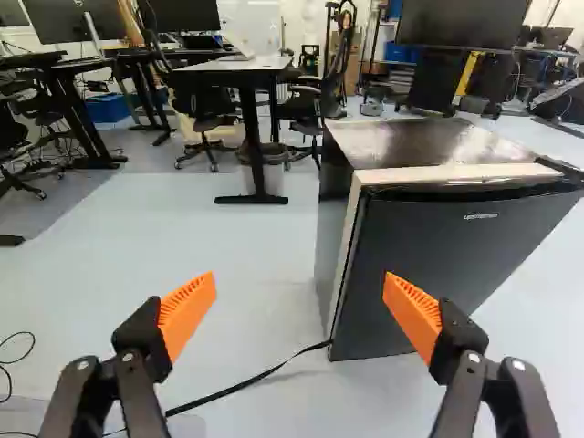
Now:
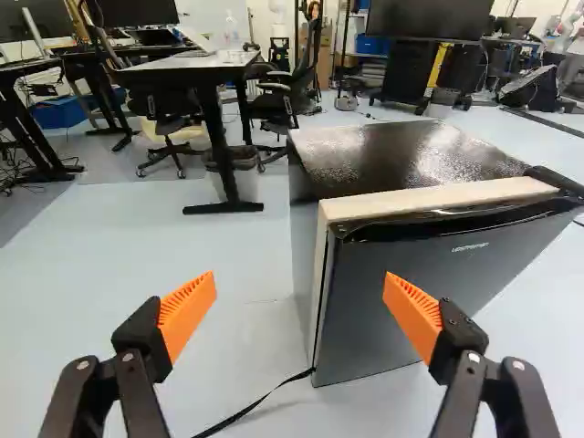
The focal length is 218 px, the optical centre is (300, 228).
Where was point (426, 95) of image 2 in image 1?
[454, 103]
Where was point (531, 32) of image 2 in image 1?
[567, 43]
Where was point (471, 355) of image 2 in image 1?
on the gripper
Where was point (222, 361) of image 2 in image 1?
[246, 331]
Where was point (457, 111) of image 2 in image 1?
[485, 120]
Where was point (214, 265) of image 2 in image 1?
[242, 249]
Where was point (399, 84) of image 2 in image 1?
[426, 91]
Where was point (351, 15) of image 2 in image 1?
[382, 23]
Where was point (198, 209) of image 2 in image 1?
[228, 200]
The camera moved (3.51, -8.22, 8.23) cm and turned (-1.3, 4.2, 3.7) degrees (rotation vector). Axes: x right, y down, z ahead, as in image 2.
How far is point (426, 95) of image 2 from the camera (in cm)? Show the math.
In image 1: (454, 103)
Lens distortion: small
Without the rotation = (454, 103) rotated by (1.3, -4.2, -3.7) degrees = (425, 93)
Parallax in y = 93 - 95 = -2 px, too small to triangulate
Depth by eye ≈ 362.7 cm
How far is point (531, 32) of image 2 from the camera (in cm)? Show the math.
In image 1: (567, 43)
Lens distortion: too large to triangulate
Depth by eye ≈ 402.7 cm
